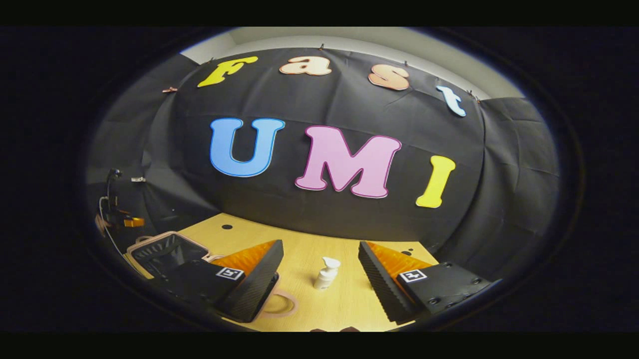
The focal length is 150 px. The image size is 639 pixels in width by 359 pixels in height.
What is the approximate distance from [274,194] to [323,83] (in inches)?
22.84

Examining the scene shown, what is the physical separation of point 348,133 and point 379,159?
0.535ft

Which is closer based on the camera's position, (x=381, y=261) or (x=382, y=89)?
(x=381, y=261)

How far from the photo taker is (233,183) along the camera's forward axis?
0.618m

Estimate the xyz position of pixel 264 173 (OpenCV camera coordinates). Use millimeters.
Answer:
(-226, -85, 590)

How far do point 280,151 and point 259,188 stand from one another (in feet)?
0.664

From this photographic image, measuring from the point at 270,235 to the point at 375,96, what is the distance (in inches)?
32.95

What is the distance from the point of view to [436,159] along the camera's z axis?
1.714 feet

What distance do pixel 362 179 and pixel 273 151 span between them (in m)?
0.368

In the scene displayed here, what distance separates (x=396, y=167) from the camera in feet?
1.815

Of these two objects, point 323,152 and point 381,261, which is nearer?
point 381,261

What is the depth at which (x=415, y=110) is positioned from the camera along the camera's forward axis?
461mm

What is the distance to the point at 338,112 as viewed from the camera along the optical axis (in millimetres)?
494

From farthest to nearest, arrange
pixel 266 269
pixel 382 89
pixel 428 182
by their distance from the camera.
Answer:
1. pixel 428 182
2. pixel 382 89
3. pixel 266 269

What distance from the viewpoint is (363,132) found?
51.6 cm

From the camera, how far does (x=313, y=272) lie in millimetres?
458

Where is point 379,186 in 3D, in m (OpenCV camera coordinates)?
(0.241, -0.024, 0.583)

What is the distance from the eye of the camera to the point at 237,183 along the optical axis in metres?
0.616

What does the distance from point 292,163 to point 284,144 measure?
0.091 metres

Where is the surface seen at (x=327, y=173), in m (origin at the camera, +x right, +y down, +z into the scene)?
(0.028, -0.079, 0.578)

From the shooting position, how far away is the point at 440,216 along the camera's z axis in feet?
2.032

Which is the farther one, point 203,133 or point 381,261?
point 203,133

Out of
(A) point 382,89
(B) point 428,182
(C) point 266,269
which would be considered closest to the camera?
(C) point 266,269
